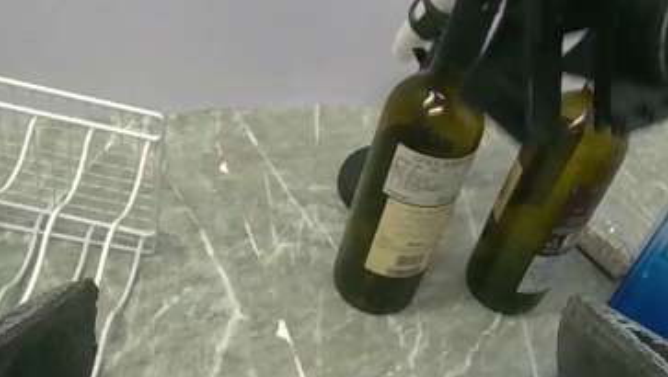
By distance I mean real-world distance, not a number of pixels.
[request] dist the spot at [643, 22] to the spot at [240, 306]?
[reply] distance from the spot at [643, 22] to the spot at [240, 306] is roughly 408 millimetres
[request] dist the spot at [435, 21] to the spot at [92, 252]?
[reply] distance from the spot at [435, 21] to the spot at [92, 252] is roughly 345 millimetres
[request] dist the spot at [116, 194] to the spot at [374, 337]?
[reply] distance from the spot at [116, 194] to the spot at [374, 337] is roughly 262 millimetres
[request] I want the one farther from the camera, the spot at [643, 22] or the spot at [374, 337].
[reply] Between the spot at [643, 22] and the spot at [374, 337], the more distant from the lens is the spot at [374, 337].
